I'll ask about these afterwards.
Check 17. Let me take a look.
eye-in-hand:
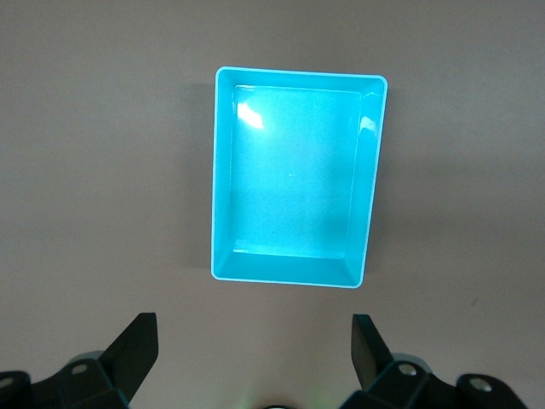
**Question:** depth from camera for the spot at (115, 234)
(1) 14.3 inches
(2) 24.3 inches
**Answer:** 2

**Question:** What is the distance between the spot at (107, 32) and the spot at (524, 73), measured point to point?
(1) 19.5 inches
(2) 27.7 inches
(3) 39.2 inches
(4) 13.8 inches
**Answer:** 2

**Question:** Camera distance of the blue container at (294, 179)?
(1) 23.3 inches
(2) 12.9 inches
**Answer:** 1

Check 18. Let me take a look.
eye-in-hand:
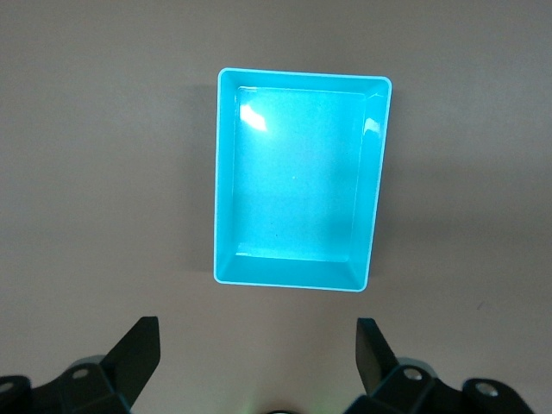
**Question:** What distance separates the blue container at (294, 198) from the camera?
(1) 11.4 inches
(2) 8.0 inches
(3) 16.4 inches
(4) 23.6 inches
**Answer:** 4

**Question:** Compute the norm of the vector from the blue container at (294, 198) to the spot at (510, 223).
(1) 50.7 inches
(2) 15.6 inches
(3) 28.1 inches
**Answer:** 2

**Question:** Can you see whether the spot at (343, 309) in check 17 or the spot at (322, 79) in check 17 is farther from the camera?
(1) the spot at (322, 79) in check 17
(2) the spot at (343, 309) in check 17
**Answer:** 2

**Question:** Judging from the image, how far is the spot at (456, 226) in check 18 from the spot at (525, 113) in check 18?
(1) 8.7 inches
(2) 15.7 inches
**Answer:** 1

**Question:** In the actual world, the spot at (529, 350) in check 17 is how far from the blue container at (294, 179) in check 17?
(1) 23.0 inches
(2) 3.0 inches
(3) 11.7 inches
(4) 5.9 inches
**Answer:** 1

